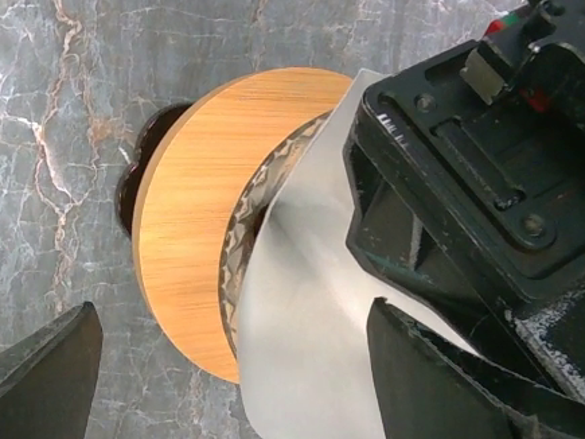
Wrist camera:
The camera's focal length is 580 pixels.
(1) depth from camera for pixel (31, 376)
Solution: Approx. 3.7 inches
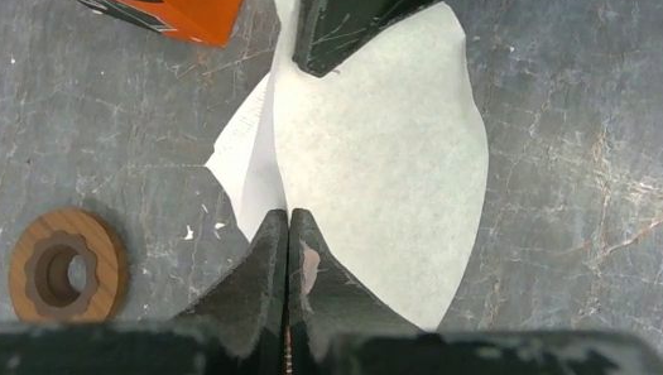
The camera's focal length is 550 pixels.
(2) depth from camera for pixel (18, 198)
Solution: Approx. 17.5 inches
